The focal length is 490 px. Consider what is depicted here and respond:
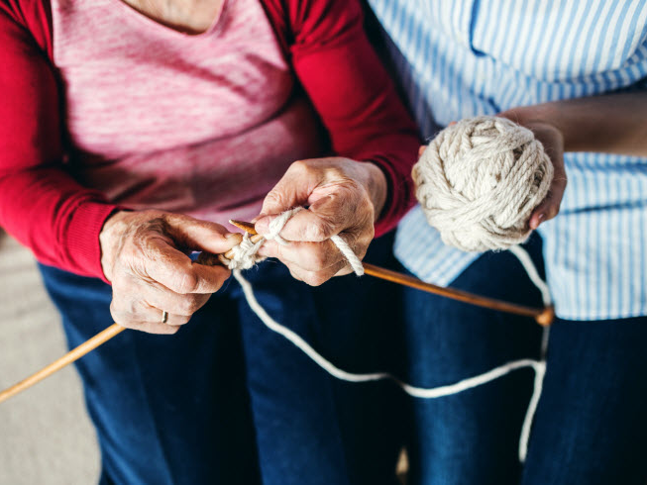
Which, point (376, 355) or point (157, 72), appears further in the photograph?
point (376, 355)

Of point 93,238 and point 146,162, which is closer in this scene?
point 93,238

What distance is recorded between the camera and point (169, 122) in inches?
26.9

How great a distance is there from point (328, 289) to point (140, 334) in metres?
0.28

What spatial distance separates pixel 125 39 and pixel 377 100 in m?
0.35

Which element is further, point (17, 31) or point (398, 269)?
point (398, 269)

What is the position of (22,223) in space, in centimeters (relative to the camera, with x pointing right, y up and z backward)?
(-39, 2, -61)

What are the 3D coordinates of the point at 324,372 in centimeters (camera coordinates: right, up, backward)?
(0, -19, -70)

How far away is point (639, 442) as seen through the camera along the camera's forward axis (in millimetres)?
690

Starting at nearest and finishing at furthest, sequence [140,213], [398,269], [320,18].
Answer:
[140,213], [320,18], [398,269]

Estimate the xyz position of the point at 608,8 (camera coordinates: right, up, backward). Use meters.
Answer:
(0.34, 0.28, -0.61)

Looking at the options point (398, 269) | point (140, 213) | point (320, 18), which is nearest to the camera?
point (140, 213)

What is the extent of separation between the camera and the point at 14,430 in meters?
0.86

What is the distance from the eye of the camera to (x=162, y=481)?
68 cm

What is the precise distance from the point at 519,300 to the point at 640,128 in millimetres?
289

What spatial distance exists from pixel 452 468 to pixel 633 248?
405mm

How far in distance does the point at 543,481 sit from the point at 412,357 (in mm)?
239

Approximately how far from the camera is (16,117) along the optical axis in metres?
0.59

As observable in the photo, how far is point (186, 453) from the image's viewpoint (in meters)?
0.68

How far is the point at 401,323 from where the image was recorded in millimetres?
808

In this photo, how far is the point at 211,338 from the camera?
2.34 feet

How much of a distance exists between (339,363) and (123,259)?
35cm

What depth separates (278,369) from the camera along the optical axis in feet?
2.30
